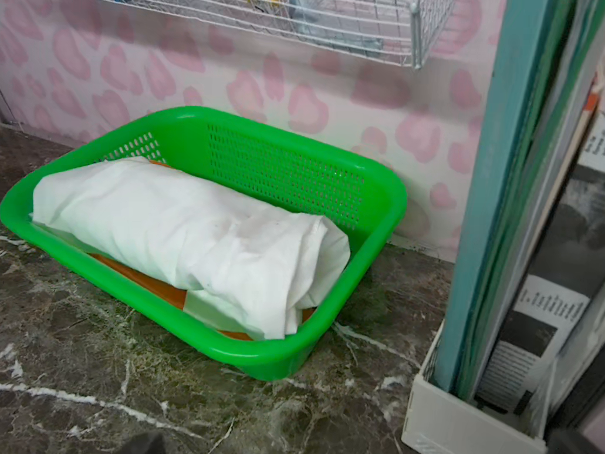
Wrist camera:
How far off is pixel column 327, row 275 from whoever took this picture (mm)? 327
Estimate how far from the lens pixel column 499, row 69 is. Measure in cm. 14.3
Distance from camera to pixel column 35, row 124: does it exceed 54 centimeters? Yes
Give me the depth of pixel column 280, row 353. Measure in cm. 28.4
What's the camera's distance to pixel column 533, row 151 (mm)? 145
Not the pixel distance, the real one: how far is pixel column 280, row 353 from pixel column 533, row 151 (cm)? 20.6
